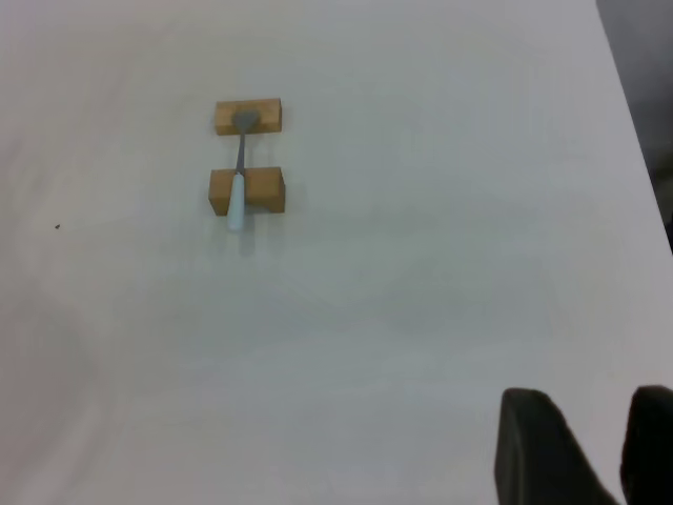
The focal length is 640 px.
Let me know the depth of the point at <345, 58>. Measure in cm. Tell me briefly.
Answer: I'd say 64.2 centimetres.
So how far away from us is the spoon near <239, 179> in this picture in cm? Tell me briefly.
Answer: The spoon near <239, 179> sits about 53.2 centimetres away.
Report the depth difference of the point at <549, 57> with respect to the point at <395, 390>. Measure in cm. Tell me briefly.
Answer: 14.6 centimetres behind.
